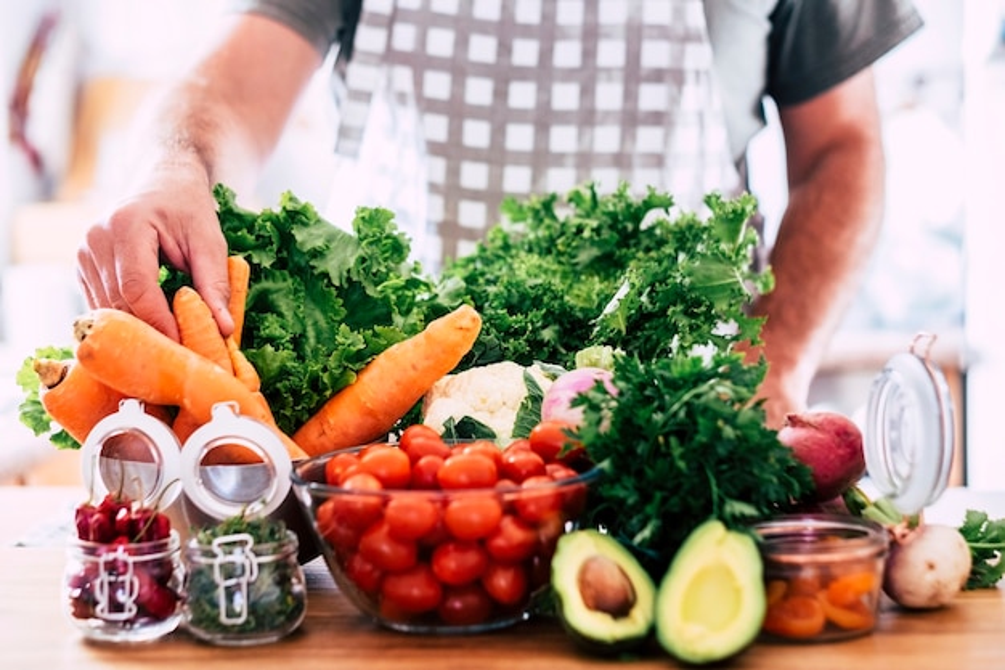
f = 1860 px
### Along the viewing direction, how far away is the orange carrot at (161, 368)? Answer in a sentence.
In camera coordinates, the orange carrot at (161, 368) has a depth of 1.38 meters.

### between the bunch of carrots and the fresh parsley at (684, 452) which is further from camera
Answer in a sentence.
Seen from the camera, of the bunch of carrots and the fresh parsley at (684, 452) the further one is the bunch of carrots.

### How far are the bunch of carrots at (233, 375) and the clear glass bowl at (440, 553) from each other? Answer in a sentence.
A string stretched from the bunch of carrots at (233, 375) to the clear glass bowl at (440, 553) would measure 0.29 meters.

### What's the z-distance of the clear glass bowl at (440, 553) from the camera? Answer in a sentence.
By my estimate, the clear glass bowl at (440, 553) is 1.22 meters from the camera.

